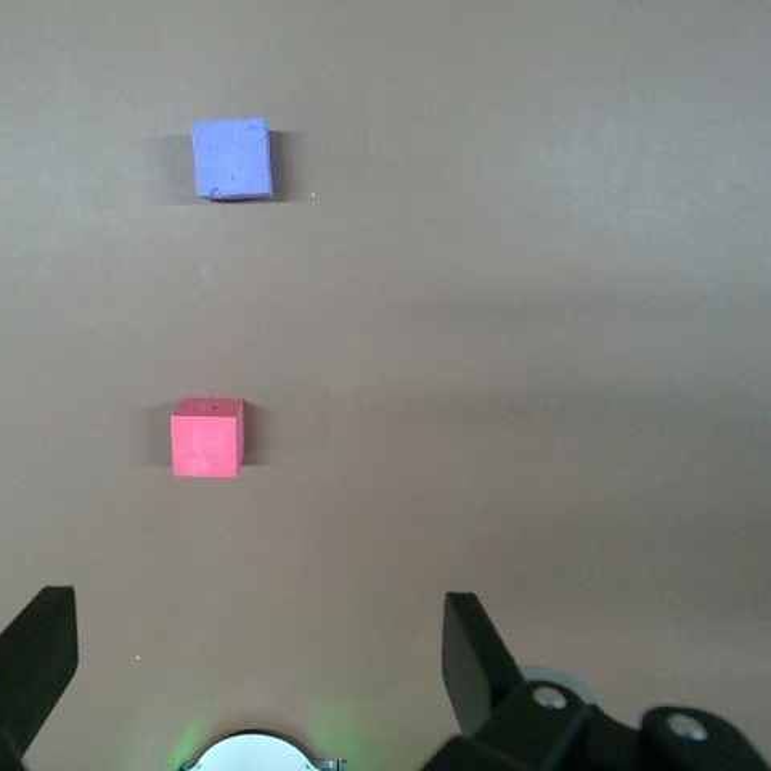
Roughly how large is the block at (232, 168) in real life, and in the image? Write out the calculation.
True size ≈ 6.2 cm
Opposite edges: (229, 119), (234, 197)
Apparent size = sqrt((234 - 229)^2 + (197 - 119)^2) = 78 px
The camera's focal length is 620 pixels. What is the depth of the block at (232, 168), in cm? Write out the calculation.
Distance = focal length * true size / apparent size = 620 * 6.2 / 78 = 49.3 cm
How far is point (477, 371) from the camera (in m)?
0.610
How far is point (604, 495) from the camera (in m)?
0.642
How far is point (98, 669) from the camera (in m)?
0.702
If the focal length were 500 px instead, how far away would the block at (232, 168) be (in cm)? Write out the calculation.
Distance = focal length * true size / apparent size = 500 * 6.2 / 78 = 39.7 cm
